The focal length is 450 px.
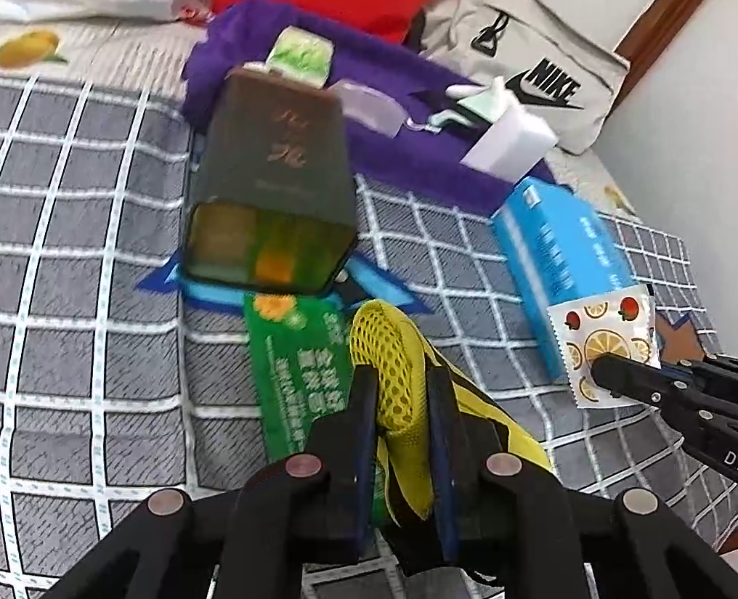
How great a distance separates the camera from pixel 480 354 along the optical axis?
27.7 cm

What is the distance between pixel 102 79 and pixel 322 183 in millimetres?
219

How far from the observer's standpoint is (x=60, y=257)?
186 millimetres

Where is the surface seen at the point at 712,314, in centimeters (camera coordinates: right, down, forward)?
(57.7, 3.7, 59.2)

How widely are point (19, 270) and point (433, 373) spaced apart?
20.2cm

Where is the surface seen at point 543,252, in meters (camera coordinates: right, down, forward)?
(0.128, -0.034, 0.309)

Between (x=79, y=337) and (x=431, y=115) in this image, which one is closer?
(x=79, y=337)

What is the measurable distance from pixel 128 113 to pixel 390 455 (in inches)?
10.32

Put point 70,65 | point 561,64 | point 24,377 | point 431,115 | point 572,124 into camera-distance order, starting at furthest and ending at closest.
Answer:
point 572,124 → point 561,64 → point 431,115 → point 70,65 → point 24,377

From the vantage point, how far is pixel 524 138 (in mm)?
329

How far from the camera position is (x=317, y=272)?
0.229 m

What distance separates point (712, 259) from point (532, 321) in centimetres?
54.2

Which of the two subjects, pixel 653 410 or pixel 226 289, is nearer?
pixel 226 289

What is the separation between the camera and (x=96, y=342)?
0.175 meters

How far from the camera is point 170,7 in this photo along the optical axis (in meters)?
0.323

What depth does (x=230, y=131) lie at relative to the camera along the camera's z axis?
7.99 inches

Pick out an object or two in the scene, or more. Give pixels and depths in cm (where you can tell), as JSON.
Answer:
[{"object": "checked bedspread", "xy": [7, 212]}, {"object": "blue tissue pack", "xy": [560, 255], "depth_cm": 29.3}]

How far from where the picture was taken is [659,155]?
664 millimetres
